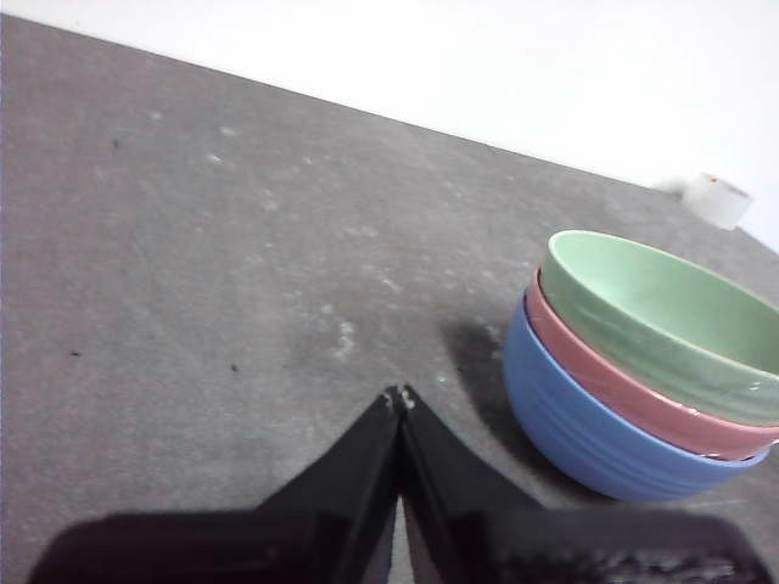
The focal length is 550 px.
(1) How should the TCP move vertically in its camera image, up or down, to point straight at the blue bowl at (584, 420)?
[a] up
[b] down
Solution: [b] down
(2) Which side would I find the blue bowl at (584, 420) on relative to my fingers, left or right?
[a] right
[b] left
Solution: [a] right
(3) How far ahead of your fingertips is the blue bowl at (584, 420), counting only the way the gripper faces?
[a] 186 mm
[b] 111 mm
Solution: [b] 111 mm
(4) Relative to my gripper, is the red bowl at (621, 387) on the left or the right?
[a] left
[b] right
Solution: [b] right
(5) Say whether the green bowl at (663, 310) is less than 450 mm from the pincer tips.
[a] Yes
[b] No
Solution: [a] Yes
